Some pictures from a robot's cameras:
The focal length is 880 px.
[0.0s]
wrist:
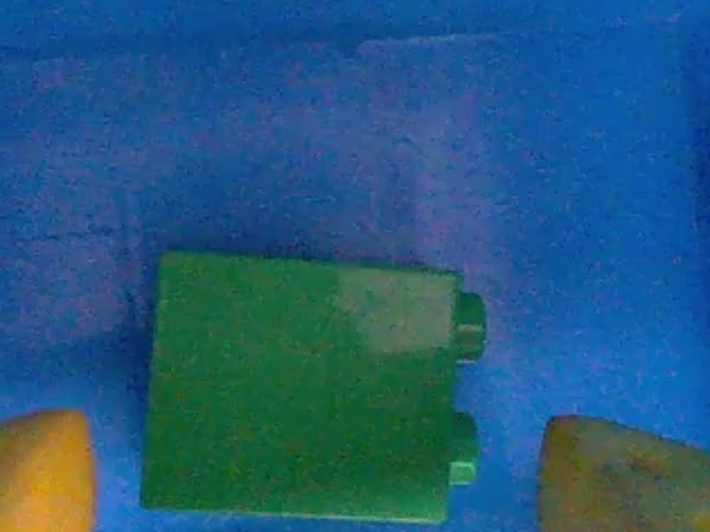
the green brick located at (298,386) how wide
3.8 cm
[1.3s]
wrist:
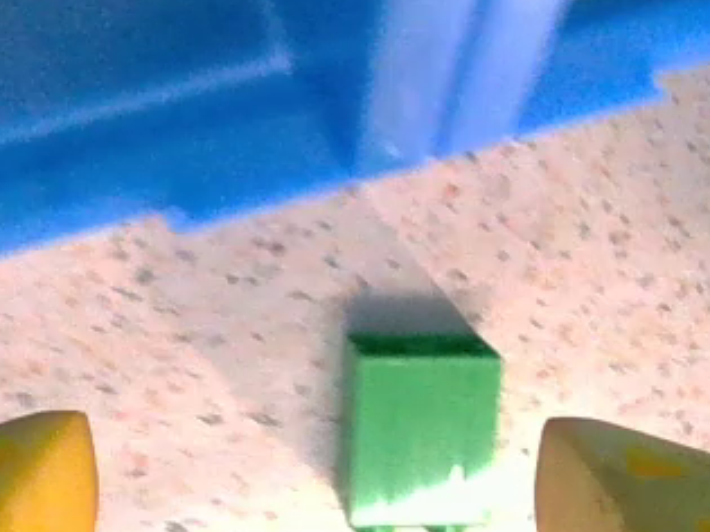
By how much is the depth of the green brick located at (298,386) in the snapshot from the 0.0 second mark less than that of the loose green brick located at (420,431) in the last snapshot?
7.5 cm
